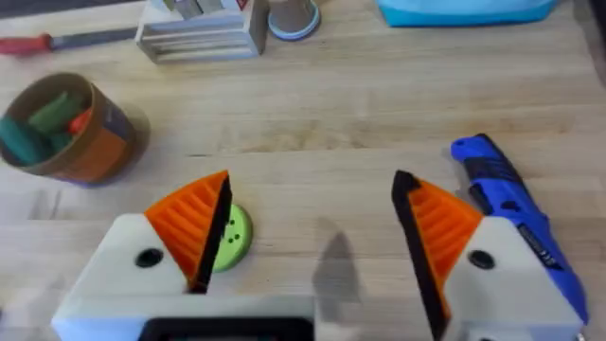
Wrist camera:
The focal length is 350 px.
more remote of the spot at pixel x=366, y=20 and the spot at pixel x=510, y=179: The spot at pixel x=366, y=20
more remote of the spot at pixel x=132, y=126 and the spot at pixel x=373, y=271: The spot at pixel x=132, y=126
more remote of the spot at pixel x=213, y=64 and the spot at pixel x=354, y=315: The spot at pixel x=213, y=64
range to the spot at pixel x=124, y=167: 50.0 cm
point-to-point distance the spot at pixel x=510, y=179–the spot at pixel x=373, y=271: 17.3 cm
